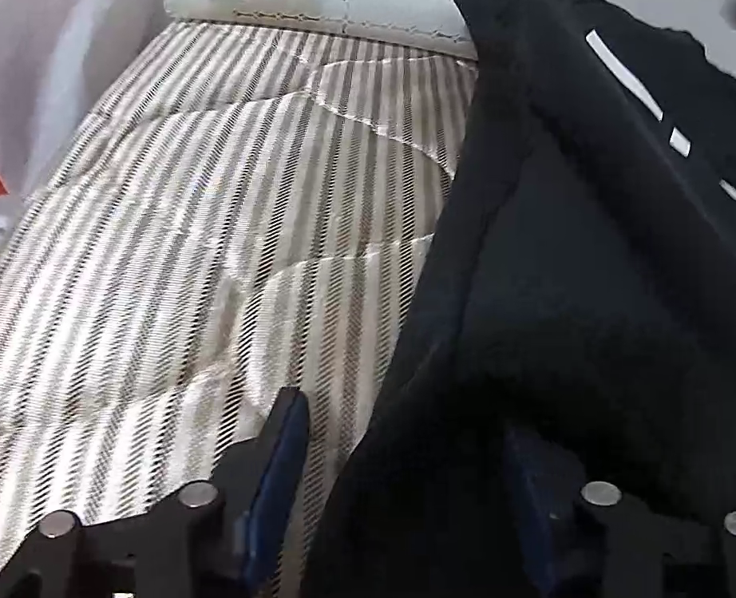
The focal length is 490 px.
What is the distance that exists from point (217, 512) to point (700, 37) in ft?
1.458

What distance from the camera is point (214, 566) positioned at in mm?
67

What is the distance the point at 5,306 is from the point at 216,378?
0.255 ft

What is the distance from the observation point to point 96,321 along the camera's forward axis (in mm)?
131

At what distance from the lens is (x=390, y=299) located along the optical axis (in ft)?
0.507

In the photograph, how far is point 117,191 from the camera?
0.536 feet

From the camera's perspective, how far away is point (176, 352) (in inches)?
5.12

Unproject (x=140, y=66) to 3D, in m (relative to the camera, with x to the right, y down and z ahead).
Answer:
(-0.122, -0.120, 0.217)

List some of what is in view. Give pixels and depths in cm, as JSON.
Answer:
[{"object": "striped bed cover", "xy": [183, 232], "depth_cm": 15.8}]

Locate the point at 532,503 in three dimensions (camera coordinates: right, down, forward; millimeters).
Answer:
(28, 36, 78)

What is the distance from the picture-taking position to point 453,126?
0.736 ft

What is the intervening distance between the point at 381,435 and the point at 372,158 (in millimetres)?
129

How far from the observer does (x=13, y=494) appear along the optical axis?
3.74 inches

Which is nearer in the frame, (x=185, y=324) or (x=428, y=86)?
(x=185, y=324)

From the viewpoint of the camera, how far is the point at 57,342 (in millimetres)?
123

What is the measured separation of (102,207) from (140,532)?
0.420 ft

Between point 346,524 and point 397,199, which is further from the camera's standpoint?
point 397,199

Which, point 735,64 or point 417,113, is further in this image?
point 735,64
